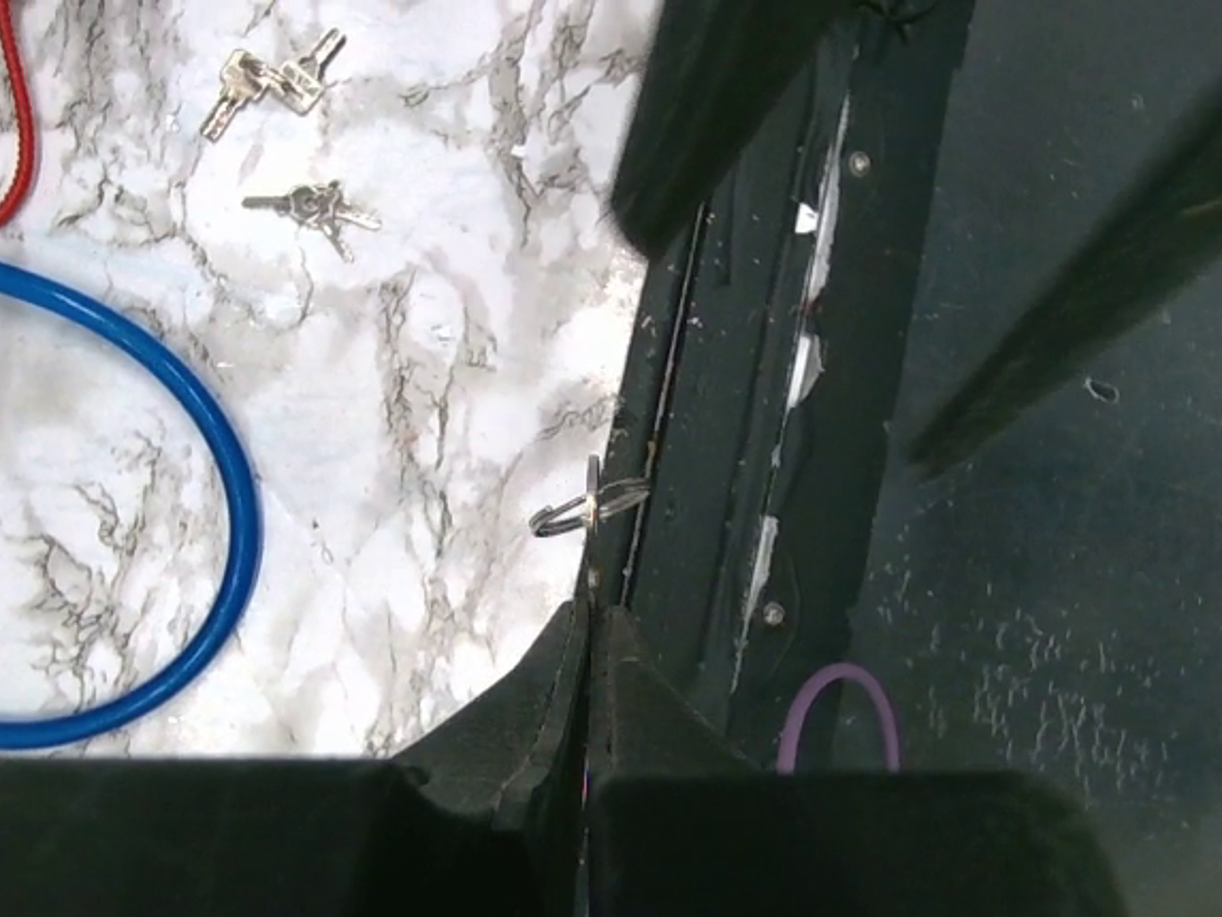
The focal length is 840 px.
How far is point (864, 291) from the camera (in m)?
0.441
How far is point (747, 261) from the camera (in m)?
0.426
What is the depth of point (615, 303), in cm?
40.6
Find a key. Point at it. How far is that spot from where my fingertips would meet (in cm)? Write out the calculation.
Where the fingertips would meet: at (594, 627), depth ≈ 14.9 cm
Key: at (248, 75), depth ≈ 35.7 cm
Forward = object depth - fingertip depth = 35.7 - 14.9 = 20.8 cm
Right of the fingertips ≈ -15.9 cm
Down from the fingertips ≈ -21.2 cm
Distance = sqrt(forward^2 + right^2 + down^2) = sqrt(20.8^2 + (-15.9)^2 + (-21.2)^2) = 33.7 cm
